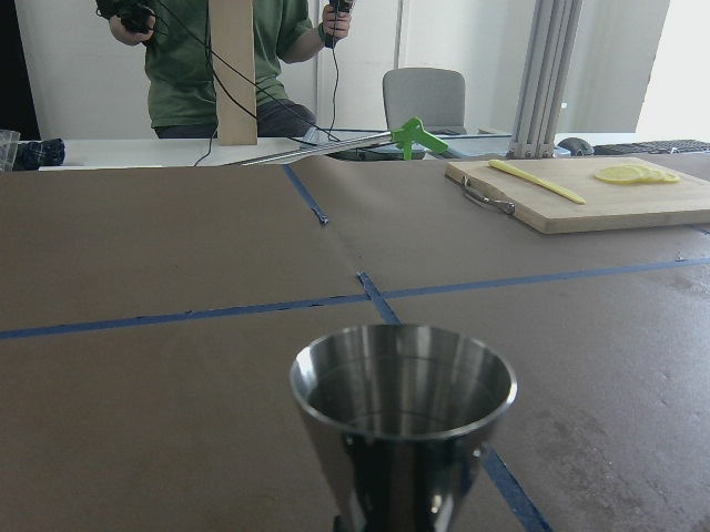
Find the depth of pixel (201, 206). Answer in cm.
about 55.4cm
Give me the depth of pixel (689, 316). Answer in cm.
about 38.5cm
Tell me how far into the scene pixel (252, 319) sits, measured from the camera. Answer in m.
about 0.352m
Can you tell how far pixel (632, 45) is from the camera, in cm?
about 236.9cm
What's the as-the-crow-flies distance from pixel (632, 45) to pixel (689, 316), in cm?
about 247.5cm
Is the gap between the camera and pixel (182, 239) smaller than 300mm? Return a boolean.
false
